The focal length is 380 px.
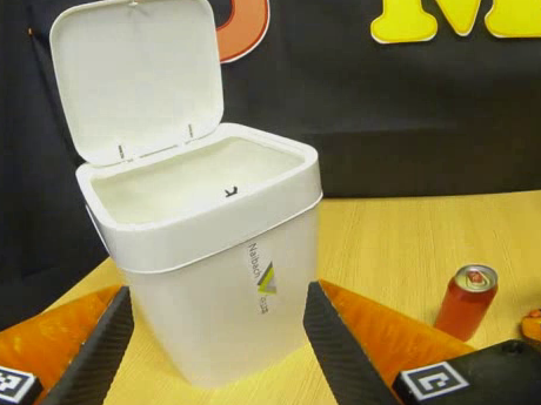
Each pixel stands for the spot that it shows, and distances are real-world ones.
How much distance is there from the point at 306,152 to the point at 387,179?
0.421m

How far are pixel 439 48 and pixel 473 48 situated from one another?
65 millimetres

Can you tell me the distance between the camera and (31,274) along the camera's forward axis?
0.844 metres

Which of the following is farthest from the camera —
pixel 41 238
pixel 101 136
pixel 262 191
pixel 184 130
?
pixel 41 238

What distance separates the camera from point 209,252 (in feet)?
0.945

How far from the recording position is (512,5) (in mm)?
462

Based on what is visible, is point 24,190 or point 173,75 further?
point 24,190

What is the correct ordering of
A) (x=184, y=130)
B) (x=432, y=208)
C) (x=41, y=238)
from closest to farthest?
(x=184, y=130)
(x=432, y=208)
(x=41, y=238)

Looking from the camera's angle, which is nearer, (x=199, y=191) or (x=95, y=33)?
(x=95, y=33)

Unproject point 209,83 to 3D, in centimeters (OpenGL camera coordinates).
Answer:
(-7.2, 16.1, -42.7)

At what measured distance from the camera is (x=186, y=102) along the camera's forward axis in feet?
1.375

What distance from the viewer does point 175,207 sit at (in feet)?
1.535

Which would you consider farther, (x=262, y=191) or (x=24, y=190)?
(x=24, y=190)

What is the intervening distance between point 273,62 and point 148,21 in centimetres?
32.8

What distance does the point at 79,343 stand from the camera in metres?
0.101

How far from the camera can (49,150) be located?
0.800 metres

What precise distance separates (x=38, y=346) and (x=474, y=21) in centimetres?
70.2

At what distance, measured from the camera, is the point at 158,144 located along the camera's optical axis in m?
0.422

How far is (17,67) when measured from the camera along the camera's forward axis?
663 millimetres

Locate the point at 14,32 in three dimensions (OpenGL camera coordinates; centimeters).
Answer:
(-58.2, 41.8, -62.4)

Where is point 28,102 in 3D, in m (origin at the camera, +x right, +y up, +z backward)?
(-0.564, 0.245, -0.717)

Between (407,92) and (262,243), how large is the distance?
1.474ft

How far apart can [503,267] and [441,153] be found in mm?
274
